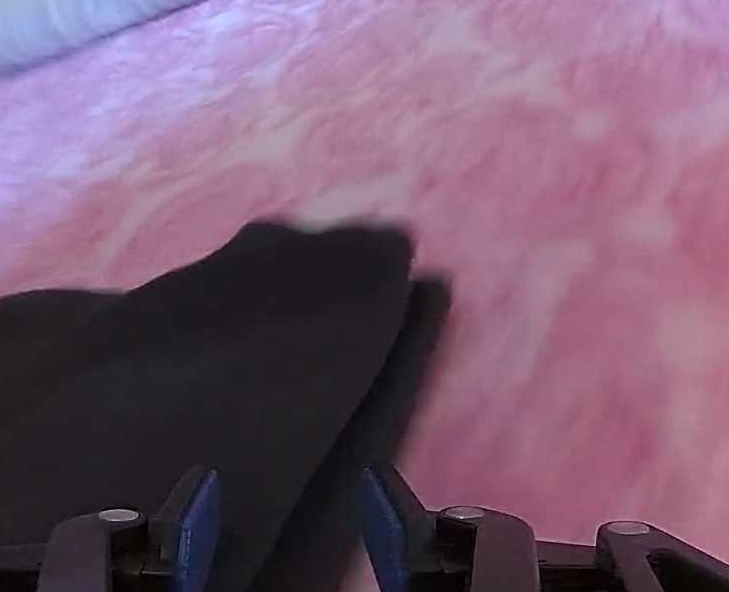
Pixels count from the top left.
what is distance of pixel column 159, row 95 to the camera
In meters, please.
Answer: 0.552 meters
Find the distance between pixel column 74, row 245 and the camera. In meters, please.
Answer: 0.402 meters
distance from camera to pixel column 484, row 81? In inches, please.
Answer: 14.1 inches
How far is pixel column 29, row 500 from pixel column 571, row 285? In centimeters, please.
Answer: 18.4 centimeters
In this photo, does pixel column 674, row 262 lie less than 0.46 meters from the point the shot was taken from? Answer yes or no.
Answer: Yes
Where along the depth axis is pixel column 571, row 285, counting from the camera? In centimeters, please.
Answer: 22.8 centimeters
